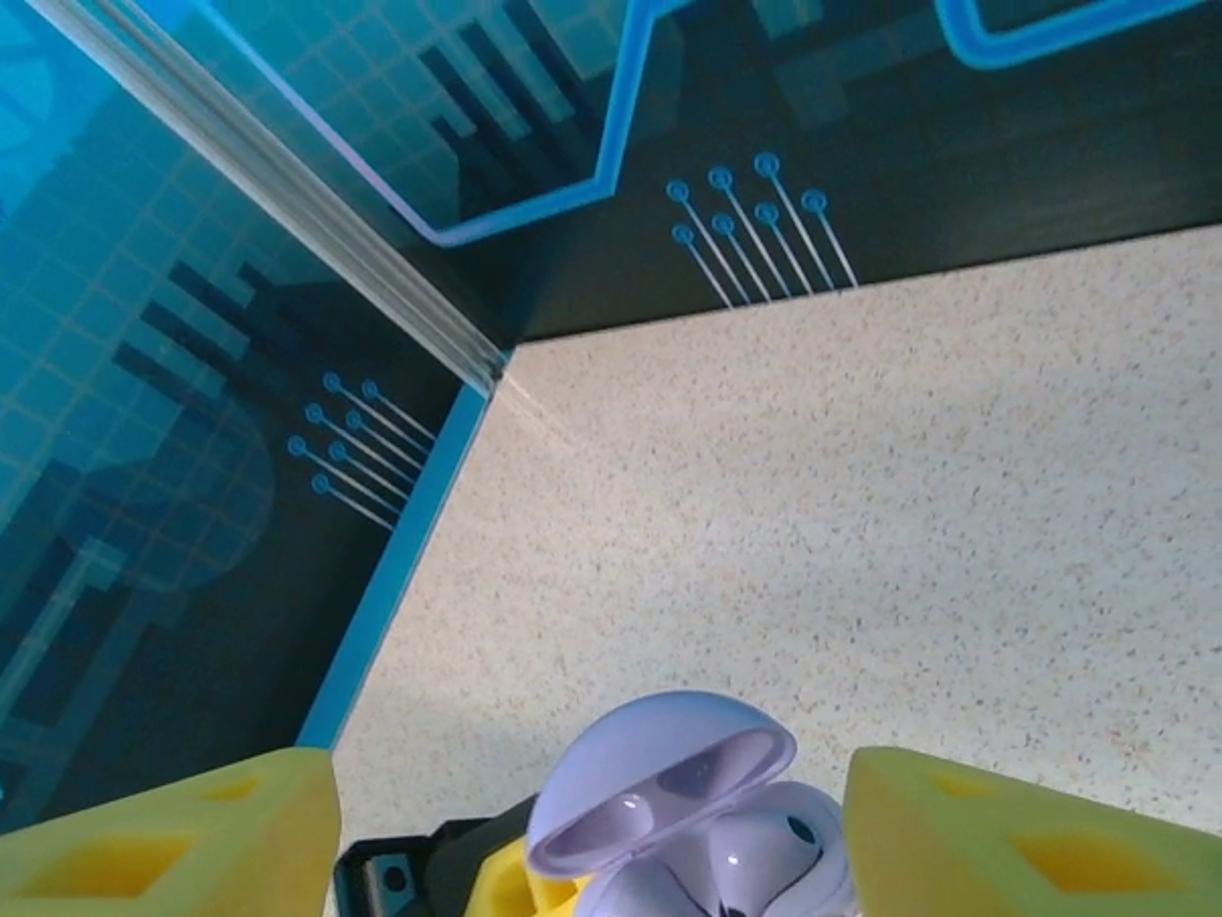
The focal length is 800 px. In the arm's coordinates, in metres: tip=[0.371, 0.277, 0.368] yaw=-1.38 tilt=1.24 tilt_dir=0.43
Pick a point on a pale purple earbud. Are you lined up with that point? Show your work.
Pale purple earbud: pixel (761, 851)
Spot straight below the gripper: (739, 864)
Error right in the picture ≈ 0.004 m
Error up in the picture ≈ 0.002 m
Picture right, in the arm's axes = (cos(yaw), sin(yaw)) = (cos(-1.38), sin(-1.38)) = (0.190, -0.982)
Picture up, in the arm's axes = (-sin(yaw), cos(yaw)) = (0.982, 0.190)
Move = error right · picture right + error up · picture up = 0.004 · (0.190, -0.982) + 0.002 · (0.982, 0.190) = (0.003, -0.004) m
Goal = tip + move = (0.371, 0.277) + (0.003, -0.004) = (0.374, 0.273) m
Length of the move = √(0.003² + (-0.004)²) = 0.005 m
Lined up (within 0.02 m)? 0.005 < 0.02, so yes
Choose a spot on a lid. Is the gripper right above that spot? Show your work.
Lid: pixel (670, 758)
Spot straight below the gripper: (739, 864)
Error right in the picture ≈ -0.003 m
Error up in the picture ≈ 0.014 m
Picture right, in the arm's axes = (cos(yaw), sin(yaw)) = (cos(-1.38), sin(-1.38)) = (0.190, -0.982)
Picture up, in the arm's axes = (-sin(yaw), cos(yaw)) = (0.982, 0.190)
Move = error right · picture right + error up · picture up = -0.003 · (0.190, -0.982) + 0.014 · (0.982, 0.190) = (0.013, 0.006) m
Goal = tip + move = (0.371, 0.277) + (0.013, 0.006) = (0.384, 0.283) m
Length of the move = √(0.013² + 0.006²) = 0.014 m
Lined up (within 0.02 m)? 0.014 < 0.02, so yes
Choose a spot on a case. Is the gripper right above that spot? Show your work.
Case: pixel (636, 794)
Spot straight below the gripper: (739, 864)
Error right in the picture ≈ -0.014 m
Error up in the picture ≈ 0.012 m
Picture right, in the arm's axes = (cos(yaw), sin(yaw)) = (cos(-1.38), sin(-1.38)) = (0.190, -0.982)
Picture up, in the arm's axes = (-sin(yaw), cos(yaw)) = (0.982, 0.190)
Move = error right · picture right + error up · picture up = -0.014 · (0.190, -0.982) + 0.012 · (0.982, 0.190) = (0.009, 0.016) m
Goal = tip + move = (0.371, 0.277) + (0.009, 0.016) = (0.380, 0.293) m
Length of the move = √(0.009² + 0.016²) = 0.018 m
Lined up (within 0.02 m)? 0.018 < 0.02, so yes
